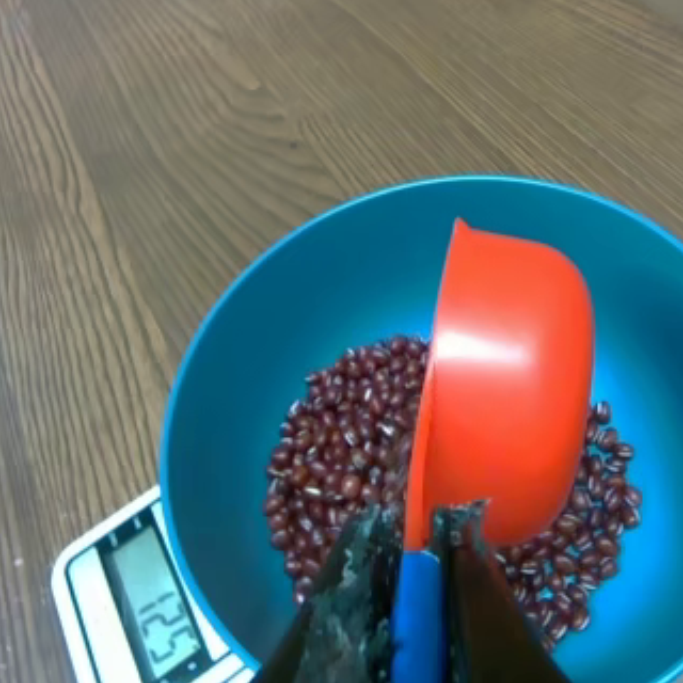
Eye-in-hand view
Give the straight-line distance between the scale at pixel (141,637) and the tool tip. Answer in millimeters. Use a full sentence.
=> The Euclidean distance from the gripper fingertips to the scale at pixel (141,637) is 197 millimeters.
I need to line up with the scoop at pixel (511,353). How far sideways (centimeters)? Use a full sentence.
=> I need to move sideways to line up with the scoop at pixel (511,353), and the move is 1.3 centimeters to the right.
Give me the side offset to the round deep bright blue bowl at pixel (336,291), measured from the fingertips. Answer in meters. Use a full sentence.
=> Laterally, the round deep bright blue bowl at pixel (336,291) lies away from the gripper tips by 0.036 meters to the left.
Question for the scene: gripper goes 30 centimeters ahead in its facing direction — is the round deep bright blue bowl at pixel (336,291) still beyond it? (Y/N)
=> N
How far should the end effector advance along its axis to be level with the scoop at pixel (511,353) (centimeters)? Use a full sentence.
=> Along where the gripper points, the separation between its tips and the scoop at pixel (511,353) is 3.1 centimeters.
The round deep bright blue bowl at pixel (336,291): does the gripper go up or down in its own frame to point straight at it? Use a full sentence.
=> For pointing at the round deep bright blue bowl at pixel (336,291), the required vertical shift in gripper coordinates is down.
